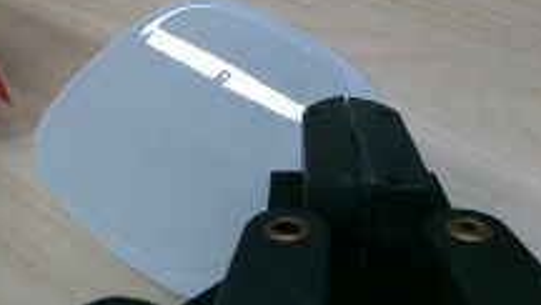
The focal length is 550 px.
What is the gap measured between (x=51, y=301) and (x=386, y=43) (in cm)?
20.3

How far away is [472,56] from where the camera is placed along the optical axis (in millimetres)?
271

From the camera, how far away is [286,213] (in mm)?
76

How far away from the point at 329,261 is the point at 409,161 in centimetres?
2.5

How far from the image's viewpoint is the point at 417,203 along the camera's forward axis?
78 mm

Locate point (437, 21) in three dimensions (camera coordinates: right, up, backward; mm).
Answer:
(90, 71, -285)

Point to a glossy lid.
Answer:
(171,133)

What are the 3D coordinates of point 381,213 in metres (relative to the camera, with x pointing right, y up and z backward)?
(0.016, -0.009, -0.079)

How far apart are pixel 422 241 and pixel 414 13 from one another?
0.241 meters

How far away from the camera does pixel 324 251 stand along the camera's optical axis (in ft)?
0.226

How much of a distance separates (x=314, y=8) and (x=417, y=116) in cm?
9.0

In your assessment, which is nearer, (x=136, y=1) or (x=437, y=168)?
(x=437, y=168)

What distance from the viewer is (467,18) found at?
283 millimetres

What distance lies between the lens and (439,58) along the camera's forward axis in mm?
274

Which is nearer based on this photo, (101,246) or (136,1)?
(101,246)

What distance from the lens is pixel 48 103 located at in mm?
303

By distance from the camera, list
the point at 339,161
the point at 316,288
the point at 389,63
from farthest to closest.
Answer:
the point at 389,63 → the point at 339,161 → the point at 316,288

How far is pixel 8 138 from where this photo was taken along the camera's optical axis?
29.7 centimetres
